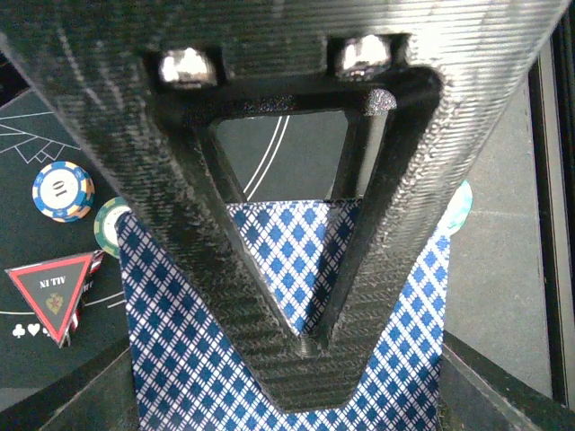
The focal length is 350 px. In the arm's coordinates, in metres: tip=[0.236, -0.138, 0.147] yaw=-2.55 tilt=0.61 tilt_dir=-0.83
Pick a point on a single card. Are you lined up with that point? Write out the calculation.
Single card: at (180, 359)
Going straight down, the gripper lands at: (290, 339)
Offset right in the picture ≈ -0.020 m
Offset up in the picture ≈ 0.000 m
Picture right, in the arm's axes = (cos(yaw), sin(yaw)) = (cos(-2.55), sin(-2.55)) = (-0.830, -0.558)
Picture up, in the arm's axes = (-sin(yaw), cos(yaw)) = (0.558, -0.830)
Move = offset right × picture right + offset up × picture up = -0.020 × (-0.830, -0.558) + 0.000 × (0.558, -0.830) = (0.017, 0.011) m
New position = tip + move = (0.236, -0.138) + (0.017, 0.011) = (0.253, -0.127) m
Distance to move = √(0.017² + 0.011²) = 0.02025 m
Lined up (within 0.02 m)? 0.02025 ≥ 0.02, so no
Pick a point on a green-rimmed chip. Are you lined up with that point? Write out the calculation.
Green-rimmed chip: at (110, 241)
Going straight down, the gripper lands at: (290, 339)
Offset right in the picture ≈ -0.133 m
Offset up in the picture ≈ 0.037 m
Picture right, in the arm's axes = (cos(yaw), sin(yaw)) = (cos(-2.55), sin(-2.55)) = (-0.830, -0.558)
Picture up, in the arm's axes = (-sin(yaw), cos(yaw)) = (0.558, -0.830)
Move = offset right × picture right + offset up × picture up = -0.133 × (-0.830, -0.558) + 0.037 × (0.558, -0.830) = (0.131, 0.044) m
New position = tip + move = (0.236, -0.138) + (0.131, 0.044) = (0.367, -0.094) m
Distance to move = √(0.131² + 0.044²) = 0.138 m
Lined up (within 0.02 m)? 0.138 ≥ 0.02, so no
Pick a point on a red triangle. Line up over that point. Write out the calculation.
Red triangle: at (56, 292)
Going straight down, the gripper lands at: (290, 339)
Offset right in the picture ≈ -0.174 m
Offset up in the picture ≈ 0.003 m
Picture right, in the arm's axes = (cos(yaw), sin(yaw)) = (cos(-2.55), sin(-2.55)) = (-0.830, -0.558)
Picture up, in the arm's axes = (-sin(yaw), cos(yaw)) = (0.558, -0.830)
Move = offset right × picture right + offset up × picture up = -0.174 × (-0.830, -0.558) + 0.003 × (0.558, -0.830) = (0.146, 0.095) m
New position = tip + move = (0.236, -0.138) + (0.146, 0.095) = (0.382, -0.043) m
Distance to move = √(0.146² + 0.095²) = 0.174 m
Already lined up (within 0.02 m)? 0.174 ≥ 0.02, so no
